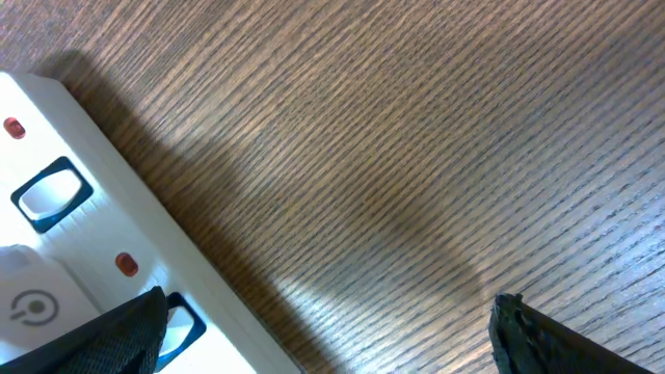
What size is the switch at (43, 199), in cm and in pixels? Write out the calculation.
Real span: about 1.8 cm
Edges: (25, 212), (78, 177)
Span in pixels = sqrt((78 - 25)^2 + (212 - 177)^2) = 64 px
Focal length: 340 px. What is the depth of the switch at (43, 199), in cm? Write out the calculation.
Distance from the camera = focal length * real span / span in pixels = 340 * 1.8 / 64 = 9.6 cm
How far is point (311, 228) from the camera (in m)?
0.11
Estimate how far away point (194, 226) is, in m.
0.12
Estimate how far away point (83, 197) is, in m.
0.10
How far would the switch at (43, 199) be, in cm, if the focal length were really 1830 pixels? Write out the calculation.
Distance from the camera = focal length * real span / span in pixels = 1830 * 1.8 / 64 = 51.5 cm
